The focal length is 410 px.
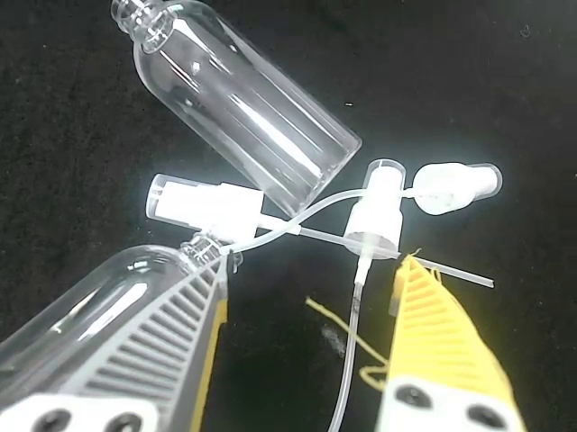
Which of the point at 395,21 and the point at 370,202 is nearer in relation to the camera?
the point at 370,202

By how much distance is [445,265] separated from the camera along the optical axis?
195 millimetres

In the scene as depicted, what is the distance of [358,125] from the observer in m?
0.21

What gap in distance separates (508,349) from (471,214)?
66mm

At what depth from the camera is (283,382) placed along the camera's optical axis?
159 mm

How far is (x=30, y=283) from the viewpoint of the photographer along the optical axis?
5.93 inches

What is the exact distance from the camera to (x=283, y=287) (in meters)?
0.17

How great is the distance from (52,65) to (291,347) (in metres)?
0.16

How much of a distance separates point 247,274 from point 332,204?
0.05 meters

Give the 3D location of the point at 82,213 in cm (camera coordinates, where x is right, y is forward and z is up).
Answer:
(-7.8, 16.4, -0.1)

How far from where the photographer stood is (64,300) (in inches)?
5.79

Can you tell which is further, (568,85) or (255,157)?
(568,85)

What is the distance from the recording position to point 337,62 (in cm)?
22.8

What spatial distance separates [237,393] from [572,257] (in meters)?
0.19

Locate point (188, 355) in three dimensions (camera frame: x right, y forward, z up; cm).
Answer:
(-2.1, 9.7, -3.4)

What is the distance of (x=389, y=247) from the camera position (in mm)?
169

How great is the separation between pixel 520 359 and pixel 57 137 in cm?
22.6

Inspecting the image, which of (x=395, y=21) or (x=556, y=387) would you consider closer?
(x=556, y=387)

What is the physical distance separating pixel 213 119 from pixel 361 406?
0.13m

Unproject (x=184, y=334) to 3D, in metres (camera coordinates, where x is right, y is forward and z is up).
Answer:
(-0.023, 0.102, -0.030)

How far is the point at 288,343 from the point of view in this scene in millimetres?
165
